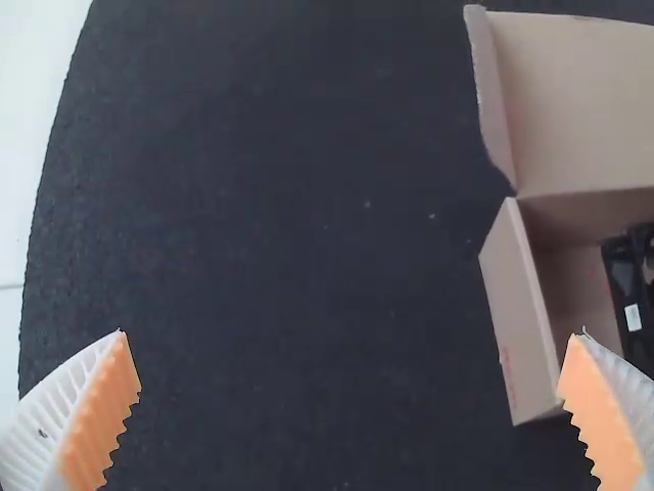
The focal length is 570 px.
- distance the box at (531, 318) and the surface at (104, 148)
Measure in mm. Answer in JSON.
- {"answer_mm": 370}
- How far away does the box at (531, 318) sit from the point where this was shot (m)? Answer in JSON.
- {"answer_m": 0.302}
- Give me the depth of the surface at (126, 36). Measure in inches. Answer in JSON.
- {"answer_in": 19.9}
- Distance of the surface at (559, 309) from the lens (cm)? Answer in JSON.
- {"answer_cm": 38.4}
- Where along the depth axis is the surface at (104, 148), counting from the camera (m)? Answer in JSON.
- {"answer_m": 0.442}
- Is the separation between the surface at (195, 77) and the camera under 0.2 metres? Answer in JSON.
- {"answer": false}
